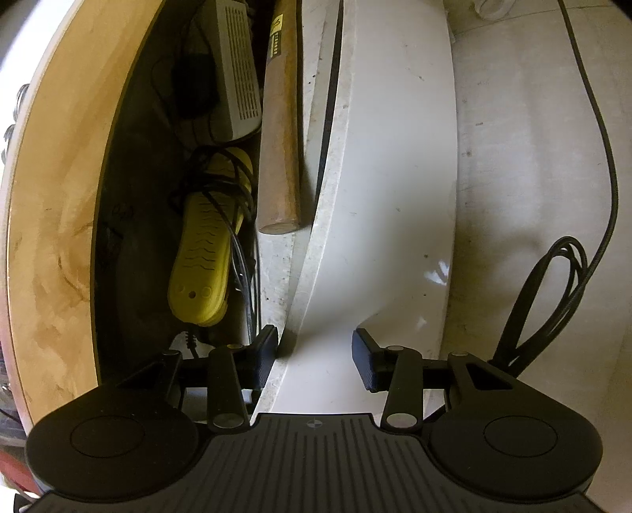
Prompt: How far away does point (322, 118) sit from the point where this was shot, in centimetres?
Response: Around 18 centimetres.

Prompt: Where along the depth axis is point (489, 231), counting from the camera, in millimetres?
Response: Approximately 255 millimetres.

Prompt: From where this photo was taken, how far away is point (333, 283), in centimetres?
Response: Looks like 13 centimetres.

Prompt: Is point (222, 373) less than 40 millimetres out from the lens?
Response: No.

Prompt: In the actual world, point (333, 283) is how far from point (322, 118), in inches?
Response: I get 5 inches.

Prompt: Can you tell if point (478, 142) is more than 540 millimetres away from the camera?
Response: No.

